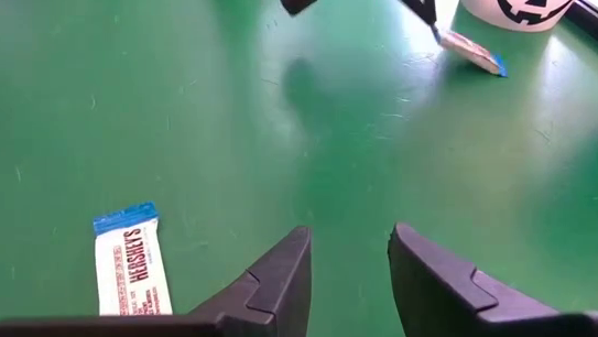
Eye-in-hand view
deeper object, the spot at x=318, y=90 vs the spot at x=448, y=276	spot at x=318, y=90
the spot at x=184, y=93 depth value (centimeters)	28.5
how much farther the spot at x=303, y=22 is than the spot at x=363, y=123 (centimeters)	9.3
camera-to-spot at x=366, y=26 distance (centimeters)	36.2
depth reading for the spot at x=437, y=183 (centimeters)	23.6
